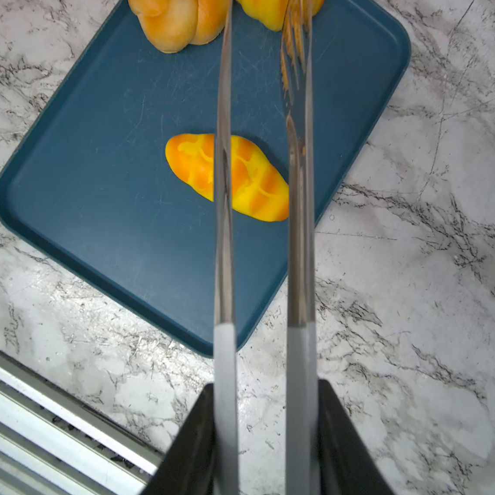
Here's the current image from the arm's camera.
**Gripper's leading side when heading for the knot roll near (176, 13), camera view: right or left?**
Left

**If the photo were rotated a quarter turn clockwise, would the blue tray near (111, 208) end up nearer the top or bottom?**
Top

